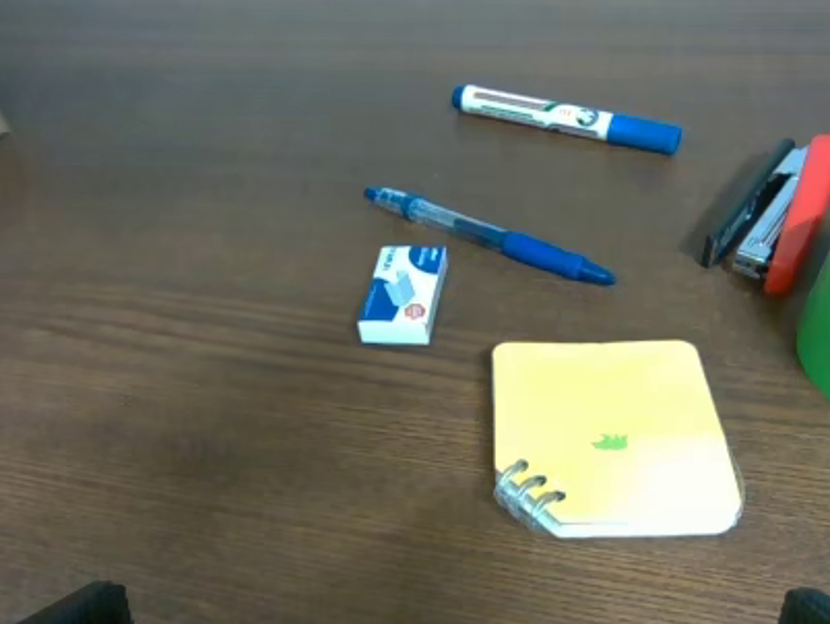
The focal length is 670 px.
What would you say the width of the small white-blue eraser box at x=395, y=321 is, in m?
0.031 m.
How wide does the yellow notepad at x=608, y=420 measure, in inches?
3.2 in.
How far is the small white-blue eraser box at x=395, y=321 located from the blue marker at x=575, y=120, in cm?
18.3 cm.
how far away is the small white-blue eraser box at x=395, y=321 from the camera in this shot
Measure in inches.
11.2 in.
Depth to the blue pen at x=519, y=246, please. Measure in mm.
318 mm.
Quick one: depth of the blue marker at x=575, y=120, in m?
0.384 m.
